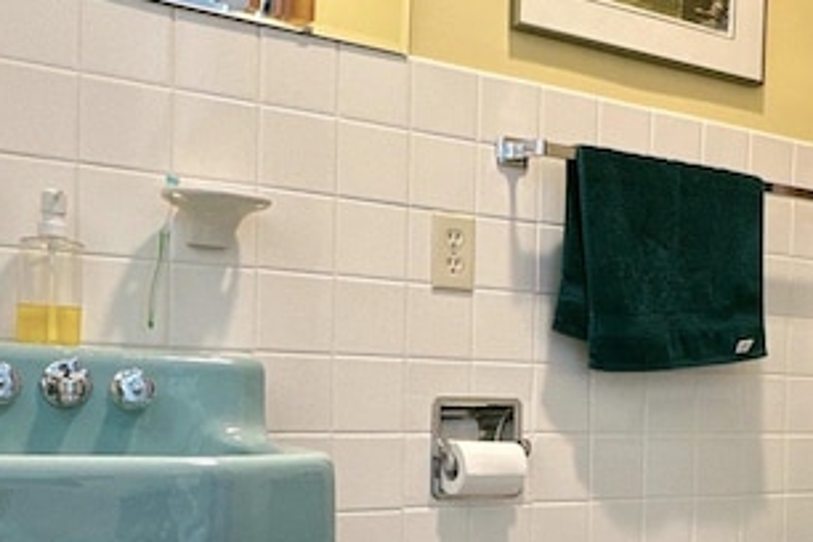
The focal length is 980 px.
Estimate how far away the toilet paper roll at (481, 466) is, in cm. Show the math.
Edges: (437, 470), (528, 470)
Real span ~ 13.8 cm
Span in the image = 528 - 437 = 91 px
Distance from the camera = focal length * real span / span in the image = 980 * 13.8 / 91 = 148.6 cm
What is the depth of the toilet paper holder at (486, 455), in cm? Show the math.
Edges: (478, 398), (478, 501)
Real span ~ 16.3 cm
Span in the image = 501 - 398 = 103 px
Distance from the camera = focal length * real span / span in the image = 980 * 16.3 / 103 = 155.1 cm
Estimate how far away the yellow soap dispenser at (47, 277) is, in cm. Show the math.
Edges: (48, 189), (47, 345)
Real span ~ 19.4 cm
Span in the image = sqrt((48 - 47)**2 + (345 - 189)**2) = 156 px
Distance from the camera = focal length * real span / span in the image = 980 * 19.4 / 156 = 121.9 cm
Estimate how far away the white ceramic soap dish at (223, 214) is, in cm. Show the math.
Edges: (162, 188), (270, 208)
Real span ~ 14.4 cm
Span in the image = sqrt((270 - 162)**2 + (208 - 188)**2) = 110 px
Distance from the camera = focal length * real span / span in the image = 980 * 14.4 / 110 = 128.3 cm
